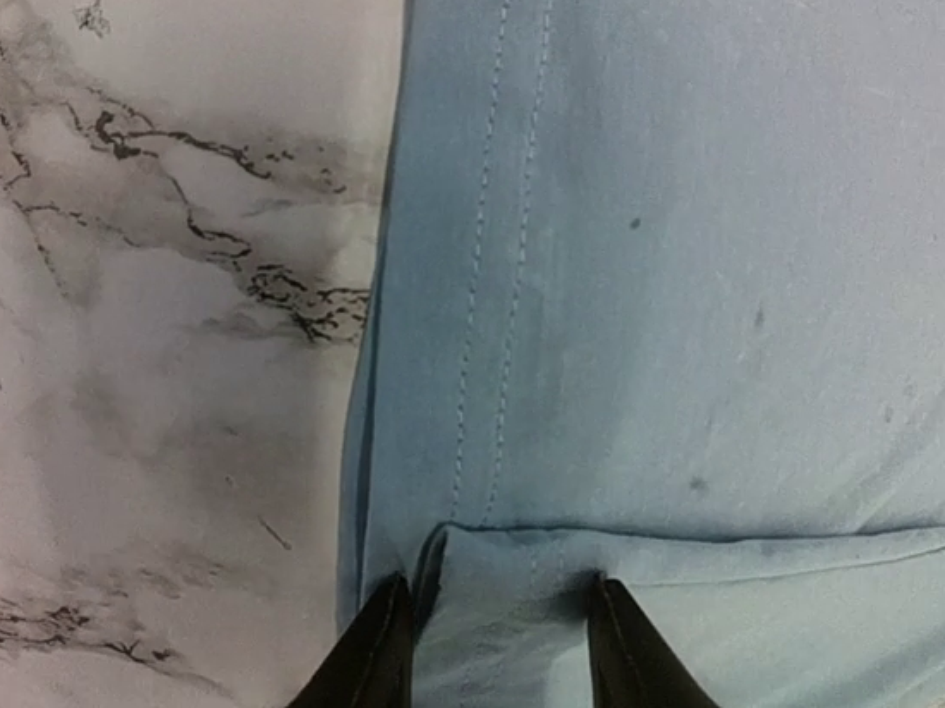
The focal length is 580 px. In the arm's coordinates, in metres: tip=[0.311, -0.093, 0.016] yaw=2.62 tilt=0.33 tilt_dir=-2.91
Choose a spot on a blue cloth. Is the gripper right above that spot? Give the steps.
Blue cloth: at (700, 334)
Spot straight below the gripper: (489, 580)
Offset right in the image ≈ 0.042 m
Offset up in the image ≈ 0.044 m
Image right, in the arm's axes = (cos(yaw), sin(yaw)) = (cos(2.62), sin(2.62)) = (-0.867, 0.498)
Image up, in the arm's axes = (-sin(yaw), cos(yaw)) = (-0.498, -0.867)
Move = offset right * image right + offset up * image up = 0.042 * (-0.867, 0.498) + 0.044 * (-0.498, -0.867) = (-0.058, -0.017) m
New position = tip + move = (0.311, -0.093) + (-0.058, -0.017) = (0.253, -0.110) m
Length of the move = sqrt((-0.058)^2 + (-0.017)^2) = 0.060 m
Lined up (within 0.02 m)? 0.060 >= 0.02, so no
